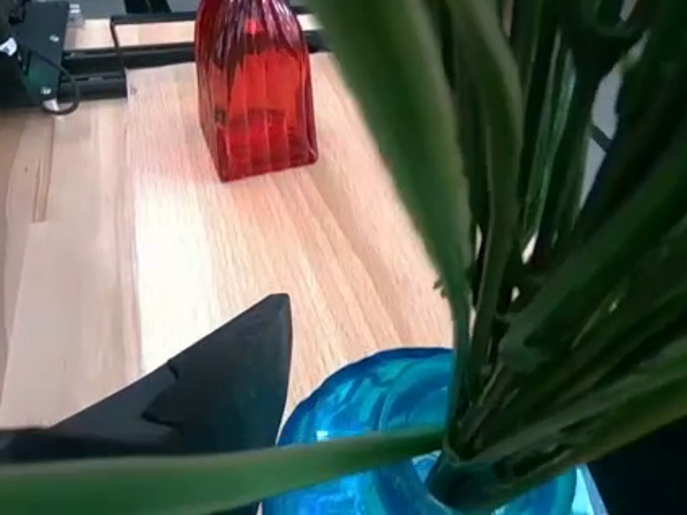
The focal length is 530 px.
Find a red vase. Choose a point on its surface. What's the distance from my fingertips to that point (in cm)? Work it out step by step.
Where the fingertips would meet: pixel (426, 313), depth ≈ 10.9 cm
Red vase: pixel (248, 39), depth ≈ 22.2 cm
Forward = object depth - fingertip depth = 22.2 - 10.9 = 11.3 cm
Right of the fingertips ≈ -6.5 cm
Down from the fingertips ≈ -9.7 cm
Total distance = √(forward² + right² + down²) = √(11.3² + (-6.5)² + (-9.7)²) = 16.2 cm
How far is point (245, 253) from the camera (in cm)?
22.9
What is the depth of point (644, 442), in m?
0.072
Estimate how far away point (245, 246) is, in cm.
23.1
